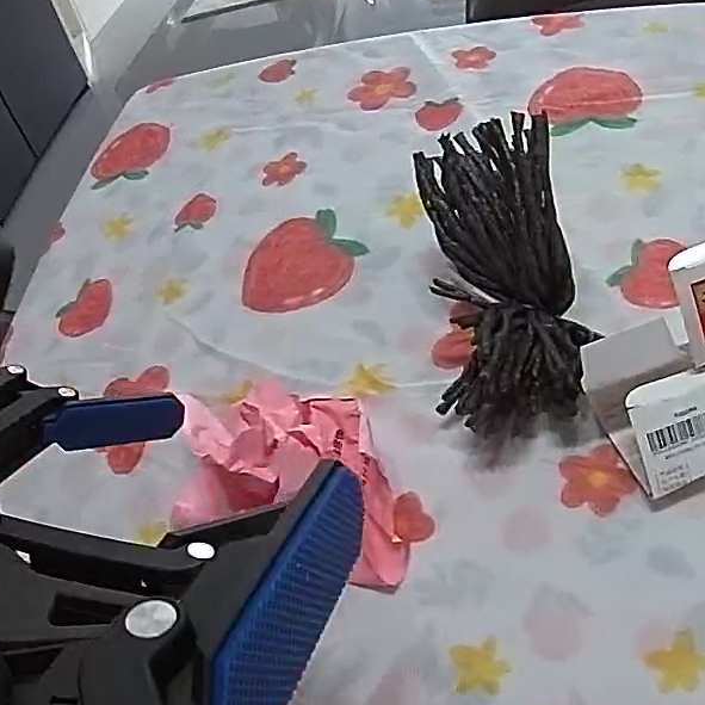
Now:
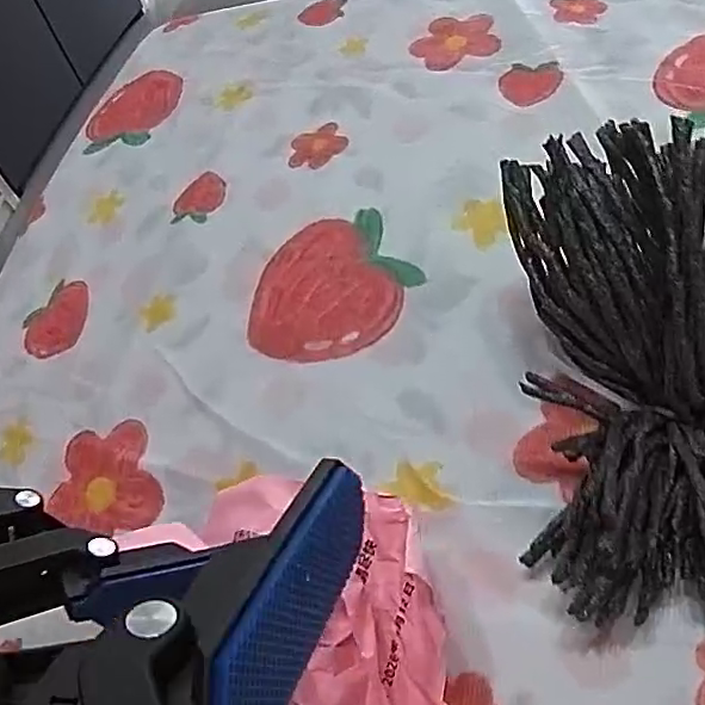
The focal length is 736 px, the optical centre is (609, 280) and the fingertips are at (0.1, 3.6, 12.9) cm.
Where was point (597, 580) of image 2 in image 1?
[483, 405]
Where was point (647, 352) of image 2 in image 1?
[509, 263]
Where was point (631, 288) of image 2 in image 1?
[497, 224]
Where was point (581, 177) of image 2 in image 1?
[463, 159]
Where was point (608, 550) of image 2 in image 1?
[487, 379]
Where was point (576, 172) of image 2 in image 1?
[460, 156]
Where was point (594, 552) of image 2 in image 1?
[480, 386]
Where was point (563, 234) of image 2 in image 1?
[454, 195]
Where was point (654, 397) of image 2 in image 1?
[517, 294]
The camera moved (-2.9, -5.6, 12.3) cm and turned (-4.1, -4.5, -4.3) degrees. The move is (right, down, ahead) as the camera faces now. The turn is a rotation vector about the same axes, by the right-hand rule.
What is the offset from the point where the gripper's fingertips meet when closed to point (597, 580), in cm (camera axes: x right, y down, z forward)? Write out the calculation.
Same point in image 1: (483, 405)
Lens distortion: large, but it mostly cancels out here
Corrected for the turn = (483, 405) rotated by (4.1, 4.5, 4.3) degrees = (536, 343)
Disparity in y = 343 - 580 = -237 px
Pixels from centre = 343 - 280 = 63 px
Depth = (focal length * move down - pixels from centre * move ahead) / disparity = (736 * (-5.6) - 63 * 12.3) / (-237) = (-4121.6 - 774.9) / (-237) = -4896.5 / (-237) = 20.7 cm
Right of the camera ~ -0.4 cm
Down from the camera ~ 9.0 cm
From the fingertips = (right, down, depth) - fingertips = (-0.4, 9.0, 20.7) - (0.1, 3.6, 12.9) = (-0.5, 5.4, 7.8) cm
Would the fingertips close on that exact spot? no
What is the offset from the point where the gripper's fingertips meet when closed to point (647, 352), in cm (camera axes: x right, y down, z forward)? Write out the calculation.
Same point in image 1: (509, 263)
Lens distortion: small
Corrected for the turn = (509, 263) rotated by (4.1, 4.5, 4.3) degrees = (571, 205)
Disparity in y = 205 - 352 = -147 px
Pixels from centre = 205 - 280 = -75 px
Depth = (focal length * move down - pixels from centre * move ahead) / disparity = (736 * (-5.6) - (-75) * 12.3) / (-147) = (-4121.6 - (-922.5)) / (-147) = -3199.1 / (-147) = 21.8 cm
Right of the camera = (x - centre x) * depth / focal length = (647 - 609) * 21.8 / 736 = 1.1 cm
Down from the camera = (y - centre y) * depth / focal length = (352 - 280) * 21.8 / 736 = 2.1 cm
From the fingertips = (right, down, depth) - fingertips = (1.1, 2.1, 21.8) - (0.1, 3.6, 12.9) = (1.0, -1.5, 8.9) cm
Would the fingertips close on that exact spot? no
